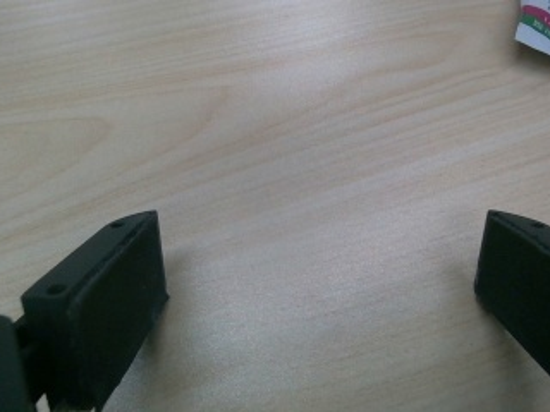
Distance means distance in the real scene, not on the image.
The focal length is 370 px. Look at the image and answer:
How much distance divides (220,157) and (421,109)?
7.2 cm

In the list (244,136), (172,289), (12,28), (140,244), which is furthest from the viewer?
(12,28)

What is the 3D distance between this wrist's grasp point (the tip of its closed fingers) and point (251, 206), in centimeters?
2.0

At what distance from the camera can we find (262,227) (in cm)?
10.9

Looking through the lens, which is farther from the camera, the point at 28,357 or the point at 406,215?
the point at 406,215

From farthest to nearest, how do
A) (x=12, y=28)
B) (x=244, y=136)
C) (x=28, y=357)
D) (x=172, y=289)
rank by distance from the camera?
(x=12, y=28) > (x=244, y=136) > (x=172, y=289) > (x=28, y=357)

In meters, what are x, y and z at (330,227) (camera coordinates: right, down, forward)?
(0.016, 0.006, 0.109)

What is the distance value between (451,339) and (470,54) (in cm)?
10.9

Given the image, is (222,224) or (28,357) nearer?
(28,357)

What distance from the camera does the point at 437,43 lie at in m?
0.14

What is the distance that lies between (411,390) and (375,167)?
0.211ft

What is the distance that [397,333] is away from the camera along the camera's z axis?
96mm

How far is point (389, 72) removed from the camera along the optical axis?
5.42 inches

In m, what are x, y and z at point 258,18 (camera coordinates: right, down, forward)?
(-0.007, -0.077, 0.152)

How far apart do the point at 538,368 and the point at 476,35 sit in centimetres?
12.4

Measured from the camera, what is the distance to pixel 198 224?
0.361ft

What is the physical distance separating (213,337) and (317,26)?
4.86 inches

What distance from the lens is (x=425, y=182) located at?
4.58 inches

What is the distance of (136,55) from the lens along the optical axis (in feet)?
0.46

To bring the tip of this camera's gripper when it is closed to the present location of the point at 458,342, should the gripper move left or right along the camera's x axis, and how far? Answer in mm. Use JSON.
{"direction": "right", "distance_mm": 36}

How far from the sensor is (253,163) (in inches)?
4.70

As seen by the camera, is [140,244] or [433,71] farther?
[433,71]

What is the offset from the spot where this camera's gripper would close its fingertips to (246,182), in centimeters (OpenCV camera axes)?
(-2.1, -1.5, 0.3)

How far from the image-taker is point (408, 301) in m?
0.10

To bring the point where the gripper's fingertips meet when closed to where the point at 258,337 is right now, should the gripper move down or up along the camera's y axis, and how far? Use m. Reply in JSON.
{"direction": "down", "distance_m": 0.026}

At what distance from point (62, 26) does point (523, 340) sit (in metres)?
0.18

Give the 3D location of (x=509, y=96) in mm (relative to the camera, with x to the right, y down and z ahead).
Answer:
(85, -39, 132)
